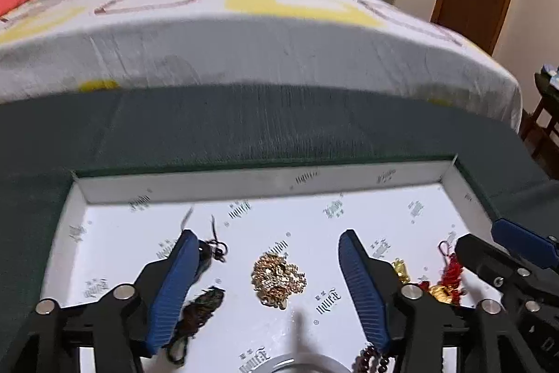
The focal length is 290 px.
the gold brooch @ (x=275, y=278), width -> 2.9 cm
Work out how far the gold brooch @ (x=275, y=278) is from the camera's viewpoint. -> 17.0 cm
